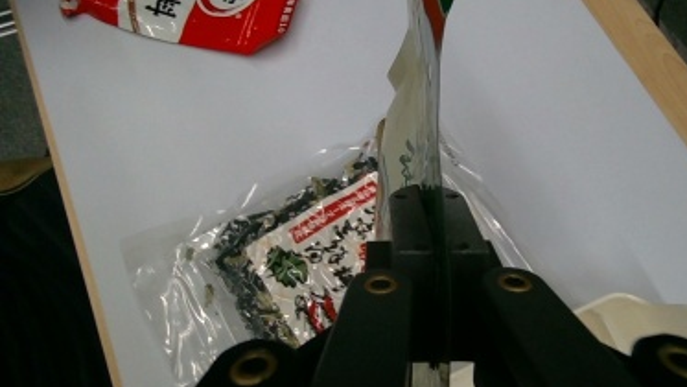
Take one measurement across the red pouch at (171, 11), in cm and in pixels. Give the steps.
Actual size ≈ 21.0 cm
Edge pixels: (63, 11), (291, 11)
Size in the image = 291 − 63 = 228 px
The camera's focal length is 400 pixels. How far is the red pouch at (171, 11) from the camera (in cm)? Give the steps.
Distance from the camera = focal length × actual size / size in the image = 400 × 21.0 / 228 = 36.8 cm
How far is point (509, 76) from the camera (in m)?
0.378
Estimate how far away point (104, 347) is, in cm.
29.5
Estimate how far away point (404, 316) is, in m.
0.062
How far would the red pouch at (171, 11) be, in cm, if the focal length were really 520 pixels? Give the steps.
Distance from the camera = focal length × actual size / size in the image = 520 × 21.0 / 228 = 47.9 cm
